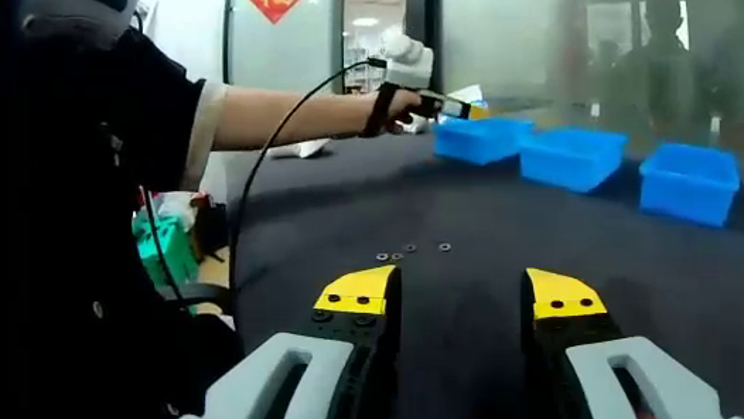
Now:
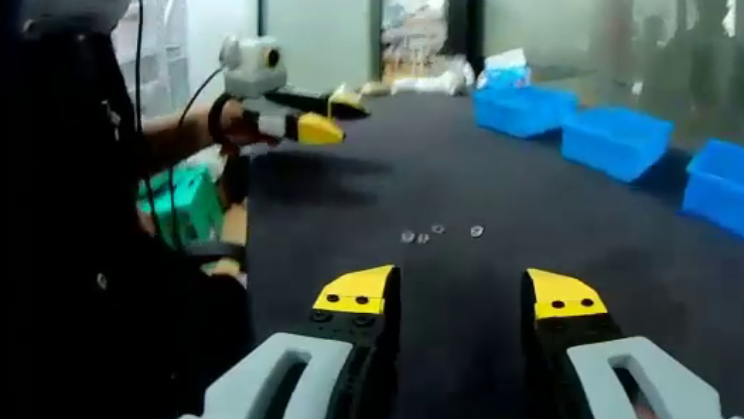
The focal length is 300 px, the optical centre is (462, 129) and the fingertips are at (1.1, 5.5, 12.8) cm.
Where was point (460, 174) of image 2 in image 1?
[426, 200]
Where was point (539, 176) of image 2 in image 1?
[500, 196]
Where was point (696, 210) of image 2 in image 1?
[654, 207]
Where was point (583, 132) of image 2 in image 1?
[540, 151]
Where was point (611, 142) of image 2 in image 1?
[568, 158]
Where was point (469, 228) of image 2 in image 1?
[437, 245]
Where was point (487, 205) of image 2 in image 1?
[453, 225]
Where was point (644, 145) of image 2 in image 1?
[599, 157]
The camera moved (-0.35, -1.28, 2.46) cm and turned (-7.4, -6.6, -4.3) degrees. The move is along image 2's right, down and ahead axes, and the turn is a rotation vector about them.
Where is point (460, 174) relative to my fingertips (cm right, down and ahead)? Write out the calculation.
In image 1: (426, 200)
Lens distortion: too large to triangulate
Depth ≈ 33.3 cm
Right of the camera = (x - centre x) × depth / focal length = (460 - 462) × 33.3 / 300 = -0.2 cm
Down from the camera = (y - centre y) × depth / focal length = (174 - 129) × 33.3 / 300 = 5.0 cm
Offset = (right, down, depth) - fingertips = (-0.2, 5.0, 33.3) - (1.1, 5.5, 12.8) = (-1.3, -0.5, 20.5) cm
If I closed now, would that point be between the fingertips? no
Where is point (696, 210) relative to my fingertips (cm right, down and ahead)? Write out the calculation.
In image 1: (654, 207)
Lens distortion: too large to triangulate
Depth ≈ 23.3 cm
Right of the camera ≈ 24.4 cm
Down from the camera ≈ 8.4 cm
Offset = (right, down, depth) - fingertips = (24.4, 8.4, 23.3) - (1.1, 5.5, 12.8) = (23.3, 2.9, 10.5) cm
If I closed now, would that point be between the fingertips? no
